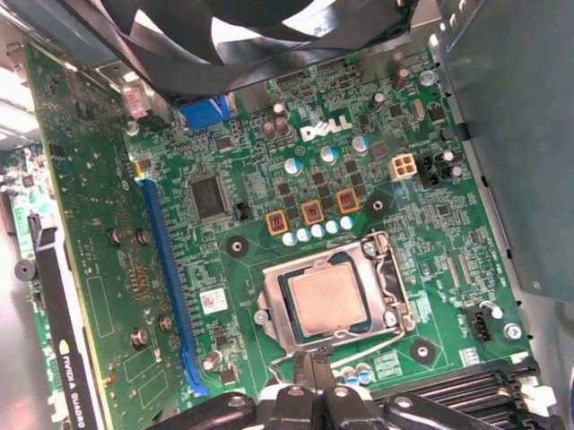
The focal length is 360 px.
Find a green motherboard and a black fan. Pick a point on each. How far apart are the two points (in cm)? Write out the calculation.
Green motherboard: pixel (238, 181), depth ≈ 18.8 cm
Black fan: pixel (188, 67), depth ≈ 12.5 cm
Offset across the image ≈ 3.5 cm
Depth offset = 18.8 - 12.5 = 6.3 cm
Straight-line distance = √(offset across the image² + depth offset²) = √(3.5² + 6.3²) = 7.2 cm
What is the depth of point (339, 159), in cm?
18.3
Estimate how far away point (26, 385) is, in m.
0.189
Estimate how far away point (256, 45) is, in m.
0.134
